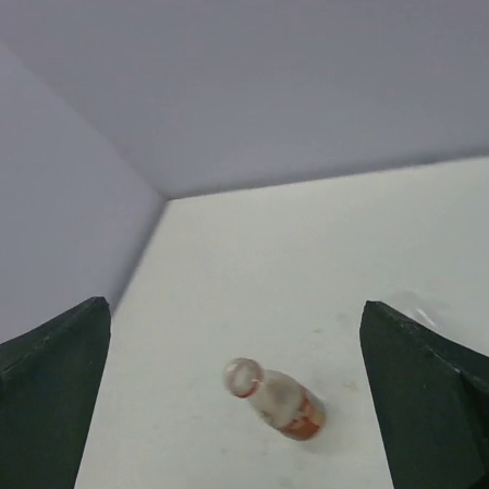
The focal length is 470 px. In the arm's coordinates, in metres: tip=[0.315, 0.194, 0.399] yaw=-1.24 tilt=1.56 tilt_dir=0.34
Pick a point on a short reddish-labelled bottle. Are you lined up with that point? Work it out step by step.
Short reddish-labelled bottle: at (278, 400)
Going straight down, the gripper lands: below the image
Gap right in the image: about -0.161 m
Gap up in the image: about 0.110 m
Image right, in the arm's axes = (cos(yaw), sin(yaw)) = (cos(-1.24), sin(-1.24)) = (0.325, -0.946)
Image up, in the arm's axes = (-sin(yaw), cos(yaw)) = (0.946, 0.325)
Move = gap right * image right + gap up * image up = -0.161 * (0.325, -0.946) + 0.110 * (0.946, 0.325) = (0.052, 0.188) m
New position = tip + move = (0.315, 0.194) + (0.052, 0.188) = (0.367, 0.382) m
Length of the move = sqrt(0.052^2 + 0.188^2) = 0.195 m
Lined up (within 0.02 m)? 0.195 >= 0.02, so no
